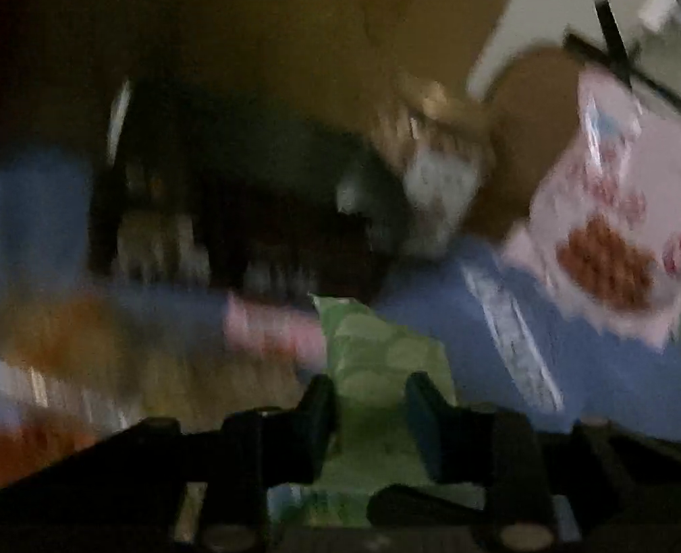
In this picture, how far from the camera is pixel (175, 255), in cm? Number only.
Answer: 28.2
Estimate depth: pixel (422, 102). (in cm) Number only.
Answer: 36.9
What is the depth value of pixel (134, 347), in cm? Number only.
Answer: 23.1
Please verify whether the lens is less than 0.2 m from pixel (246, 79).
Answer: no
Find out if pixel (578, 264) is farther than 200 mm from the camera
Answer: yes
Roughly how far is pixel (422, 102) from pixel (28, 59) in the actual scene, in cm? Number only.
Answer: 33.1
